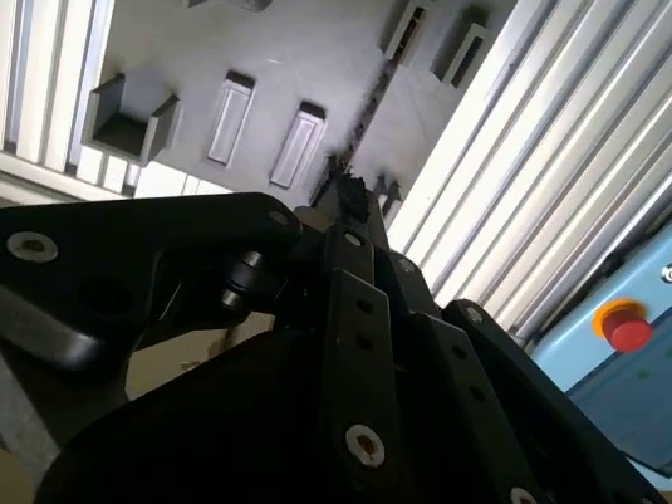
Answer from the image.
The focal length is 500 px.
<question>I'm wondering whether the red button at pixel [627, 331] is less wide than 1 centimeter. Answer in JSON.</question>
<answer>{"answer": false}</answer>
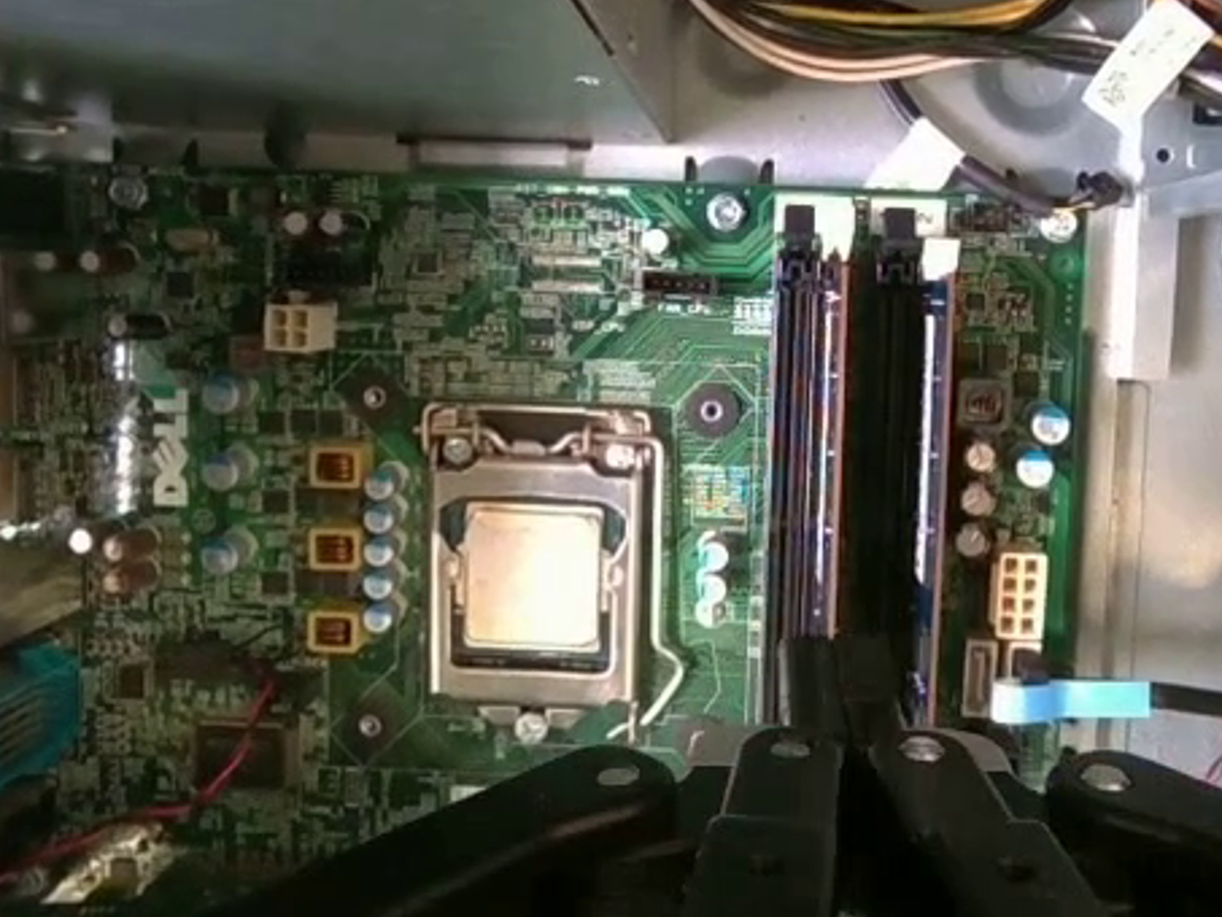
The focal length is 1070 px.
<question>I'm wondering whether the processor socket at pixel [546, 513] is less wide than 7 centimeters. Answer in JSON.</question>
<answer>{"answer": true}</answer>
